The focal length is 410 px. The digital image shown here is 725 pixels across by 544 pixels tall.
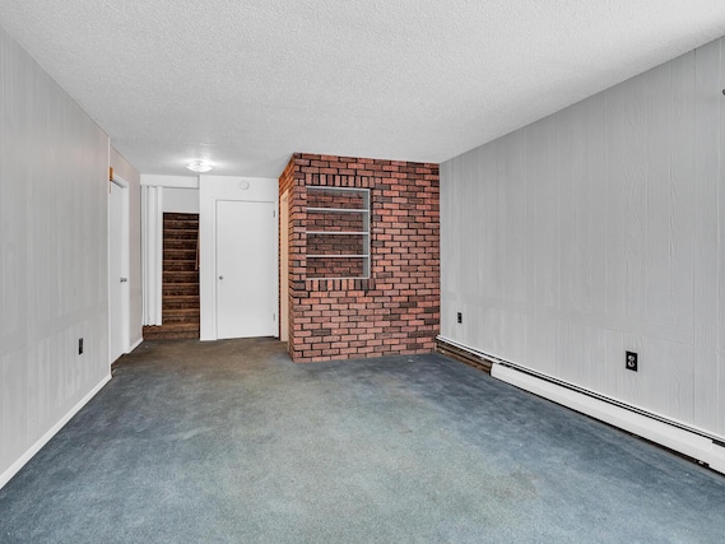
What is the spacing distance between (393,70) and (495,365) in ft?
9.42

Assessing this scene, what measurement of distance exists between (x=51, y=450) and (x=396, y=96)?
327 cm

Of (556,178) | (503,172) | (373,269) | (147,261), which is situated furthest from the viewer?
(147,261)

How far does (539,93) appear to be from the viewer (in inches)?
121

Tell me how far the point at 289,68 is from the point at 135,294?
4.27m

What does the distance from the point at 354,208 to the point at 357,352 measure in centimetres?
183

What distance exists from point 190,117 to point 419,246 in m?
2.93

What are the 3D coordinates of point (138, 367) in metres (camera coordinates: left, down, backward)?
(2.44, 1.04, -4.49)

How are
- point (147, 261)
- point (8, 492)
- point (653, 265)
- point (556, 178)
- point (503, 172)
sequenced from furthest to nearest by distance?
point (147, 261), point (503, 172), point (556, 178), point (653, 265), point (8, 492)

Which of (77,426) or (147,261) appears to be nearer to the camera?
(77,426)

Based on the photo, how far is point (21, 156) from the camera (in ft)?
7.61

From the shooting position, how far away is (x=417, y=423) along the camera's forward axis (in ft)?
9.55

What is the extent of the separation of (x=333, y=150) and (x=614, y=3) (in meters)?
3.03

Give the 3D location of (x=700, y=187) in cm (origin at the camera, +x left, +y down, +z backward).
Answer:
(-196, -49, -239)

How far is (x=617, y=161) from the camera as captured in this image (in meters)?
2.90

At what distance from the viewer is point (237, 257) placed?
6.12 metres

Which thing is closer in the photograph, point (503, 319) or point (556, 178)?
point (556, 178)

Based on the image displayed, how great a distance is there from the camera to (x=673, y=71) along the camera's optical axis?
254 centimetres

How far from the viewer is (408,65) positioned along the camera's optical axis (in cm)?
261

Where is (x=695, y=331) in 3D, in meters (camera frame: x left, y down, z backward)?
(-1.96, 0.35, -2.43)

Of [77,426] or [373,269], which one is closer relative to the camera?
[77,426]

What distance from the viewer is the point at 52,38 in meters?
2.28

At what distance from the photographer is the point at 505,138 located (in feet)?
13.5
